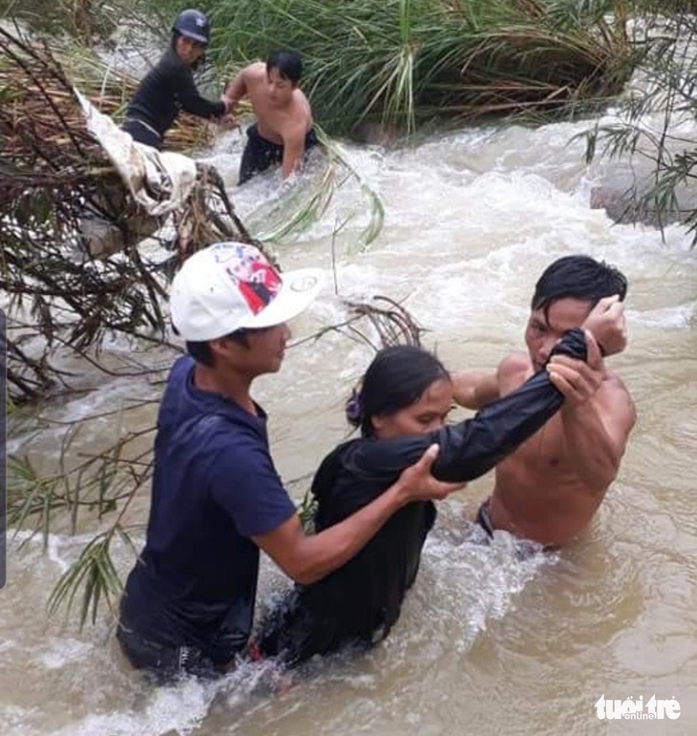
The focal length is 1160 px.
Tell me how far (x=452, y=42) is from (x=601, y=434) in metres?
5.92

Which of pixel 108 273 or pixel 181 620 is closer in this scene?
pixel 181 620

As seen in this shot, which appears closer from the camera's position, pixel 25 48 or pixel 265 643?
pixel 265 643

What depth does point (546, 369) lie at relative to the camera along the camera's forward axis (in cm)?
238

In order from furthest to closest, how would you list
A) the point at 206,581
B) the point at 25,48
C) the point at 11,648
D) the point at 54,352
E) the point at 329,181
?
the point at 329,181, the point at 54,352, the point at 25,48, the point at 11,648, the point at 206,581

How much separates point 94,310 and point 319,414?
95cm

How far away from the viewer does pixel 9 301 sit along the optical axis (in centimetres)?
438

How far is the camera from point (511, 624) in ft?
10.3

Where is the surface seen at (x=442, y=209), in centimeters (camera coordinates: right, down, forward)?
(58, -98, 716)

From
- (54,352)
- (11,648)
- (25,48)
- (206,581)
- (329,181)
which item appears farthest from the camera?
(329,181)

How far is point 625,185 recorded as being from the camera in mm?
7043

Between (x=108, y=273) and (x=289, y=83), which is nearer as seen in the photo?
(x=108, y=273)

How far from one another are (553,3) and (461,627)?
5.90 m

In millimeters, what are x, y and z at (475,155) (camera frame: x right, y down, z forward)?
(887, -1493, 8141)

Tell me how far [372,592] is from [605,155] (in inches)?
214

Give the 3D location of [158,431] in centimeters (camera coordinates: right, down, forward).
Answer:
(-41, 14, 251)

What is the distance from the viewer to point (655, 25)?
641cm

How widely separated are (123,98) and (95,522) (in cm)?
429

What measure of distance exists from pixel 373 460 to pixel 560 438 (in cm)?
79

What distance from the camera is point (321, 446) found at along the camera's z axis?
4.22 m

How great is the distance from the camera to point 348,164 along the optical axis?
6617mm

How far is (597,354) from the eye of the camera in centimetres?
242

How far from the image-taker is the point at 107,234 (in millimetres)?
4055
